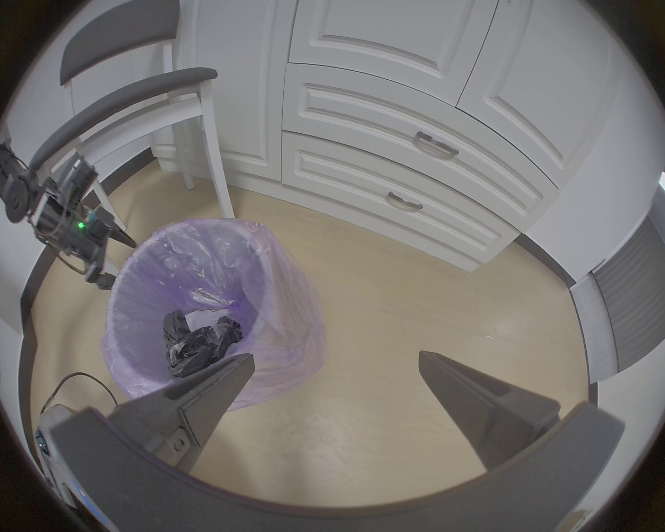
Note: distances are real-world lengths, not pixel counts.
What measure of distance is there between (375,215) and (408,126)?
0.943 ft

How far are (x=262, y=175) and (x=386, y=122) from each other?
435 millimetres

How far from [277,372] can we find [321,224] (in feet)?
1.671

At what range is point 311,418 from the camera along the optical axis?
0.973 feet

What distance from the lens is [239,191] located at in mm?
638

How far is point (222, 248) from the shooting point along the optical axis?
0.227 m

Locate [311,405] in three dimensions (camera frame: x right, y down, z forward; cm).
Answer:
(-4.4, 28.7, 31.3)

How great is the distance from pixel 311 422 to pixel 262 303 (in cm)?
30.1

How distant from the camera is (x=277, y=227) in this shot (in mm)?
566

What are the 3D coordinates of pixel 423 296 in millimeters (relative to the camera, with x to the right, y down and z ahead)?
(281, 93, 514)

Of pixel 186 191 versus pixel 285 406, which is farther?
pixel 186 191

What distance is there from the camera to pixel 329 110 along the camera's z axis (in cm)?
35.3

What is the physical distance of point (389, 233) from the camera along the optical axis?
615mm

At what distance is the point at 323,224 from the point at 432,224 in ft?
1.183

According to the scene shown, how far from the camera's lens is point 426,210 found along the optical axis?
0.487 m

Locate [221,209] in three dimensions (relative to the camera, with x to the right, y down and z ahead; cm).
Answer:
(-30.5, -15.7, 43.2)

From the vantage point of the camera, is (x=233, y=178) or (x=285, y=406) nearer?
(x=285, y=406)

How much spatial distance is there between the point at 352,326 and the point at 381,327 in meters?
0.077

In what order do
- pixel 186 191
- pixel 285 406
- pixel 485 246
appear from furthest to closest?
pixel 186 191 > pixel 485 246 > pixel 285 406

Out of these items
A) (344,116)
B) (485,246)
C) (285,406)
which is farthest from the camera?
(485,246)

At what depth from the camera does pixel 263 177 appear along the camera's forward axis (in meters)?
0.578

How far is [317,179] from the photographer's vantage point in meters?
0.527
